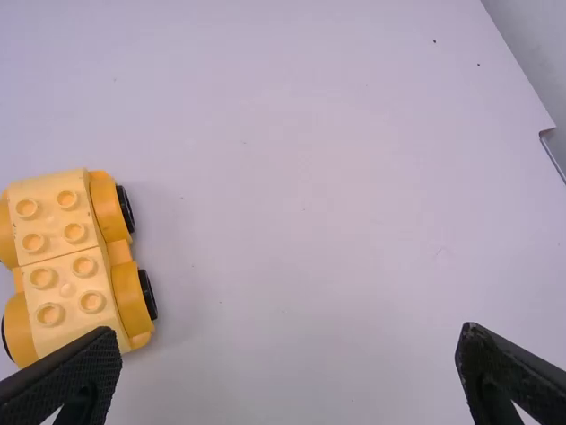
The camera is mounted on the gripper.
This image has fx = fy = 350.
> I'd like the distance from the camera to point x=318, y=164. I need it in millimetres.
About 247 mm.
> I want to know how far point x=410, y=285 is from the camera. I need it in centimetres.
23.4 cm from the camera.
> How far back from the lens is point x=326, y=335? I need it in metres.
It's about 0.208 m away.
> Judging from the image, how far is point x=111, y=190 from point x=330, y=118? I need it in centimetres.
16.1 cm or so.
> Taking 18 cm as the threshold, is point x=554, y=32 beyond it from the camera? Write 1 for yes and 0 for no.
1
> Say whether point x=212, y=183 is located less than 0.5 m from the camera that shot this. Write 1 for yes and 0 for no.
1
